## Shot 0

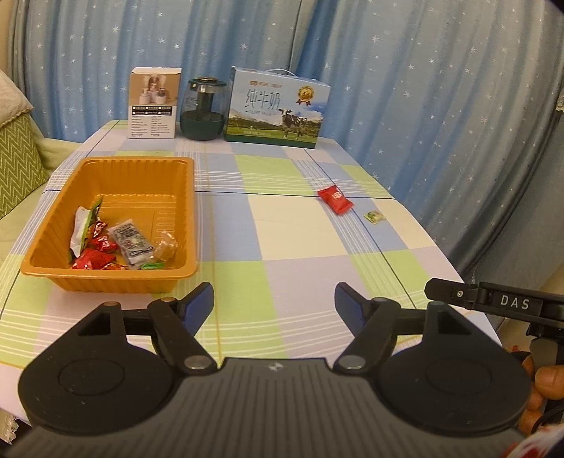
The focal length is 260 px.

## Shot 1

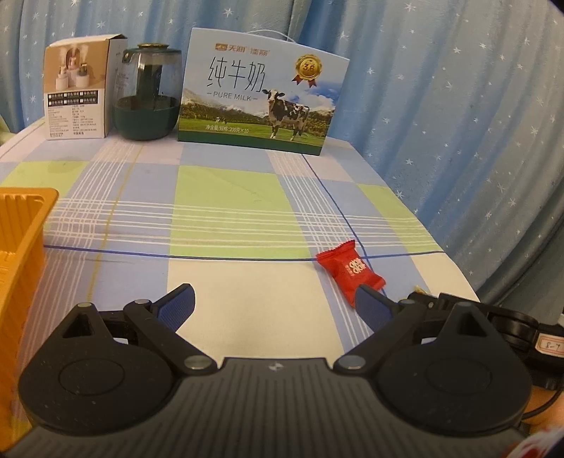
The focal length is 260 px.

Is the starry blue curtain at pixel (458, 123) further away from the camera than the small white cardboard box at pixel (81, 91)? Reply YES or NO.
YES.
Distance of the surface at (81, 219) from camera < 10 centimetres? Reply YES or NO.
NO.
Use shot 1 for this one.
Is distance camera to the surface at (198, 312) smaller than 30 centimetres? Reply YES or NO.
YES.
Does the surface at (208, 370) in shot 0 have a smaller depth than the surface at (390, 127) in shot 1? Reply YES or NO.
YES.
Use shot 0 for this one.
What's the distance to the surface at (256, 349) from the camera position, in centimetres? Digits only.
26.6
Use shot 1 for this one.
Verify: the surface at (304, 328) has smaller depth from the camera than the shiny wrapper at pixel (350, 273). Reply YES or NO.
YES.
